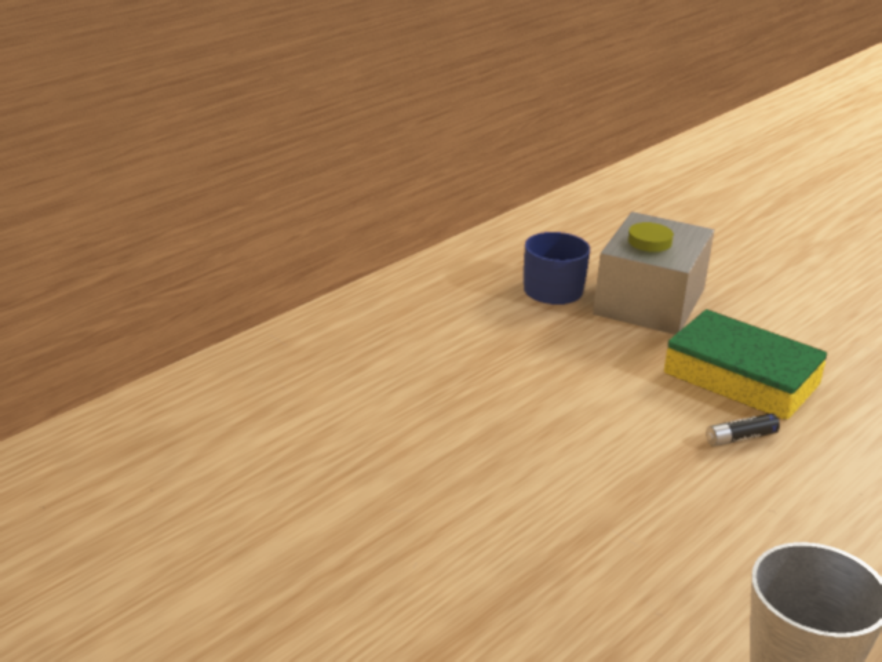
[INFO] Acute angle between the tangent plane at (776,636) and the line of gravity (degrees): 7
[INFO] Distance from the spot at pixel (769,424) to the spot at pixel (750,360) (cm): 5.7
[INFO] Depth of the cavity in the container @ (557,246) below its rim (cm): 3.7
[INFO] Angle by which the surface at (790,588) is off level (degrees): 82
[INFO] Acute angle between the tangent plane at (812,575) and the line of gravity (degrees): 8
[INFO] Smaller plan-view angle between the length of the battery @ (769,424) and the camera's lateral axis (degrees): 21
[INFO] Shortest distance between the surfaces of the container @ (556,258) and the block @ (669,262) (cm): 1.5
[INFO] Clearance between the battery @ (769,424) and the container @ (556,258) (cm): 19.4
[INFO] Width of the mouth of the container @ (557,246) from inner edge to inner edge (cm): 4.9
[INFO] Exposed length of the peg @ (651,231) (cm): 0.9
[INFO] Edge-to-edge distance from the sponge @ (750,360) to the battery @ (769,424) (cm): 1.3
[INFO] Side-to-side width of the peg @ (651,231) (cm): 3.5
